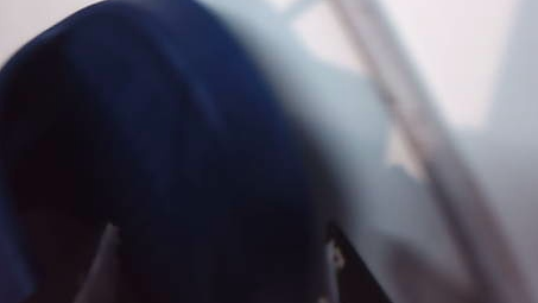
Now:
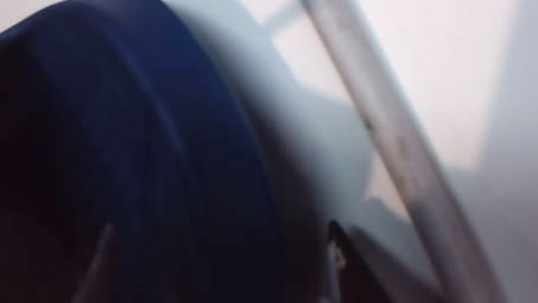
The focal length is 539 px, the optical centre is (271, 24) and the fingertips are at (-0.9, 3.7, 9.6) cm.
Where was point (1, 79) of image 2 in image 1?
[39, 78]
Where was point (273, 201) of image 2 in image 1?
[303, 176]
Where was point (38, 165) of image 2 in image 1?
[76, 157]
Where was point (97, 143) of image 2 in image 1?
[132, 135]
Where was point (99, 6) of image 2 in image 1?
[137, 5]
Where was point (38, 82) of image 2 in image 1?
[74, 79]
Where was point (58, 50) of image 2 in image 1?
[94, 48]
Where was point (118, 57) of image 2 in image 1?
[157, 49]
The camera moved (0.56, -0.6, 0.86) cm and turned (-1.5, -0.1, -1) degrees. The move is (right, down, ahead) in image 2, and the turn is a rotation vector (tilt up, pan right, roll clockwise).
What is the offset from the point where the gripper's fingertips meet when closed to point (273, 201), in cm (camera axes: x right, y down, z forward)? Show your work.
Match in image 1: (303, 176)
Lens distortion: small
Corrected for the turn = (303, 176) rotated by (1.5, 0.1, 1) degrees = (301, 161)
Shift in y = 161 - 201 = -40 px
Pixels from centre = 161 - 24 = 137 px
Depth = (focal length × move down - pixels from centre × move ahead) / shift = (539 × (-0.6) - 137 × 0.86) / (-40) = (-323.4 - 117.82) / (-40) = -441.22 / (-40) = 11.0 cm
Right of the camera = (x - centre x) × depth / focal length = (273 - 271) × 11.0 / 539 = 0.0 cm
Down from the camera = (y - centre y) × depth / focal length = (201 - 24) × 11.0 / 539 = 3.6 cm
From the fingertips = (right, down, depth) - fingertips = (0.0, 3.6, 11.0) - (-0.9, 3.7, 9.6) = (0.9, -0.1, 1.4) cm
Between the fingers? maybe
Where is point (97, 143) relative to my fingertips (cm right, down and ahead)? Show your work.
Match in image 1: (132, 135)
Lens distortion: small
Corrected for the turn = (132, 135) rotated by (1.5, 0.1, 1) degrees = (132, 118)
Shift in x = 132 - 97 = 35 px
Pixels from centre = 132 - 271 = -139 px
Depth = (focal length × move right - pixels from centre × move ahead) / shift = (539 × 0.56 - (-139) × 0.86) / 35 = (301.84 - (-119.54)) / 35 = 421.38 / 35 = 12.0 cm
Right of the camera = (x - centre x) × depth / focal length = (97 - 271) × 12.0 / 539 = -3.9 cm
Down from the camera = (y - centre y) × depth / focal length = (143 - 24) × 12.0 / 539 = 2.6 cm
From the fingertips = (right, down, depth) - fingertips = (-3.9, 2.6, 12.0) - (-0.9, 3.7, 9.6) = (-3.0, -1.1, 2.4) cm
Between the fingers? no
